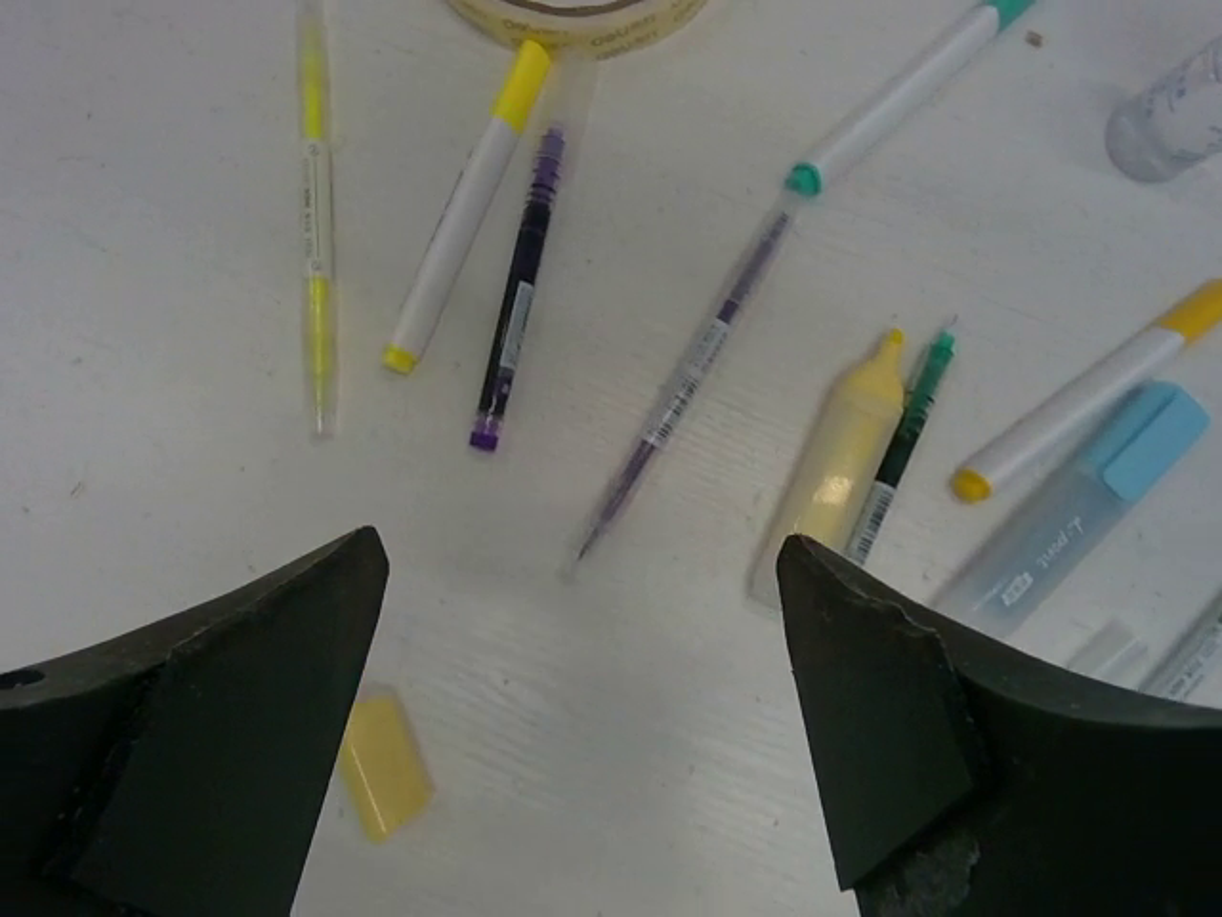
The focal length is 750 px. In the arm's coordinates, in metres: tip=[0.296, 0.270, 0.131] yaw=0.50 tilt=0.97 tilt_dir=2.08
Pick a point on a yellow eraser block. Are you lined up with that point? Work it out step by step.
Yellow eraser block: pixel (384, 772)
Spot straight below the gripper: (594, 544)
Gap right in the image ~ -0.067 m
Gap up in the image ~ -0.074 m
Image right, in the arm's axes = (cos(yaw), sin(yaw)) = (cos(0.50), sin(0.50)) = (0.878, 0.479)
Image up, in the arm's axes = (-sin(yaw), cos(yaw)) = (-0.479, 0.878)
Move = gap right * image right + gap up * image up = -0.067 * (0.878, 0.479) + (-0.074) * (-0.479, 0.878) = (-0.023, -0.097) m
New position = tip + move = (0.296, 0.270) + (-0.023, -0.097) = (0.273, 0.173) m
Distance to move = sqrt((-0.023)**2 + (-0.097)**2) = 0.100 m
Lined up (within 0.02 m)? 0.100 >= 0.02, so no
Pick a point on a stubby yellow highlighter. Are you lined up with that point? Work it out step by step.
Stubby yellow highlighter: pixel (821, 507)
Spot straight below the gripper: (594, 544)
Gap right in the image ~ 0.076 m
Gap up in the image ~ 0.013 m
Image right, in the arm's axes = (cos(yaw), sin(yaw)) = (cos(0.50), sin(0.50)) = (0.878, 0.479)
Image up, in the arm's axes = (-sin(yaw), cos(yaw)) = (-0.479, 0.878)
Move = gap right * image right + gap up * image up = 0.076 * (0.878, 0.479) + 0.013 * (-0.479, 0.878) = (0.061, 0.048) m
New position = tip + move = (0.296, 0.270) + (0.061, 0.048) = (0.357, 0.318) m
Distance to move = sqrt(0.061**2 + 0.048**2) = 0.078 m
Lined up (within 0.02 m)? 0.078 >= 0.02, so no
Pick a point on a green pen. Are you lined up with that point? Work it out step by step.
Green pen: pixel (940, 354)
Spot straight below the gripper: (594, 544)
Gap right in the image ~ 0.118 m
Gap up in the image ~ 0.066 m
Image right, in the arm's axes = (cos(yaw), sin(yaw)) = (cos(0.50), sin(0.50)) = (0.878, 0.479)
Image up, in the arm's axes = (-sin(yaw), cos(yaw)) = (-0.479, 0.878)
Move = gap right * image right + gap up * image up = 0.118 * (0.878, 0.479) + 0.066 * (-0.479, 0.878) = (0.072, 0.114) m
New position = tip + move = (0.296, 0.270) + (0.072, 0.114) = (0.368, 0.384) m
Distance to move = sqrt(0.072**2 + 0.114**2) = 0.135 m
Lined up (within 0.02 m)? 0.135 >= 0.02, so no
